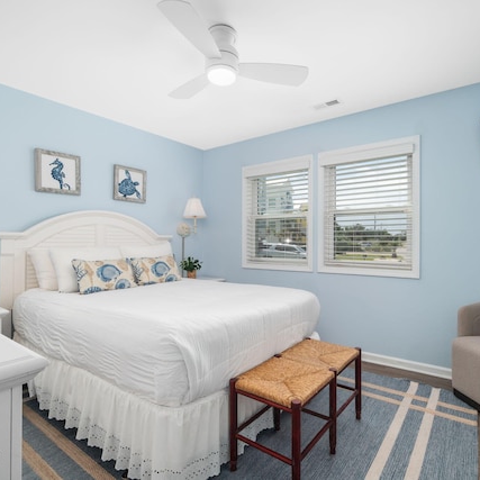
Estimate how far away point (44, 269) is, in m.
2.830
